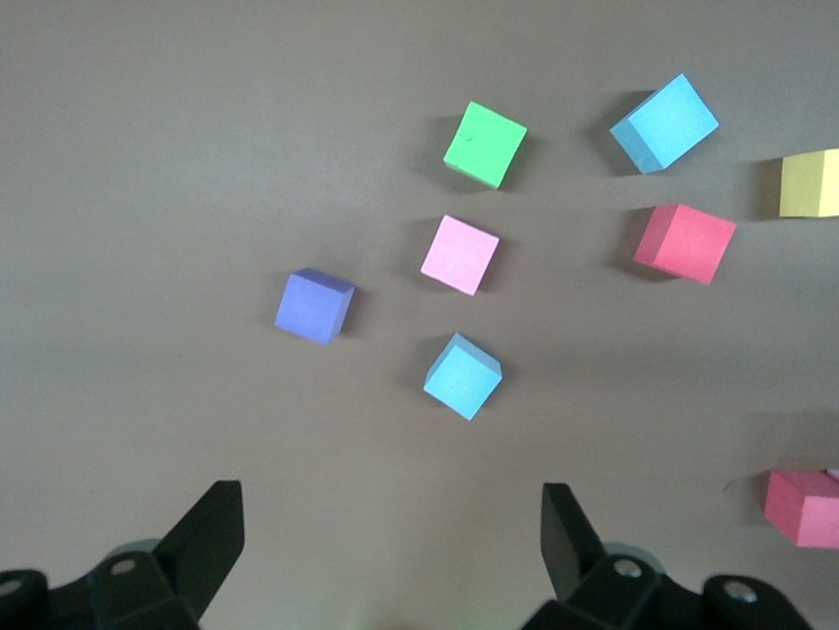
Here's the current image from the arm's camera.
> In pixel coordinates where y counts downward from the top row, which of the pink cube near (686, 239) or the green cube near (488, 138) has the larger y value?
The pink cube.
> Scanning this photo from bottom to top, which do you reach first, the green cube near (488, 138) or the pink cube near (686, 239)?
The pink cube.
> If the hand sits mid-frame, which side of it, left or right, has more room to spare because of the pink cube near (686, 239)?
Left.
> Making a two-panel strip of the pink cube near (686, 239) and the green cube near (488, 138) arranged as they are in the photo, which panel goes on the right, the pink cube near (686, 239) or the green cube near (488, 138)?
The pink cube.
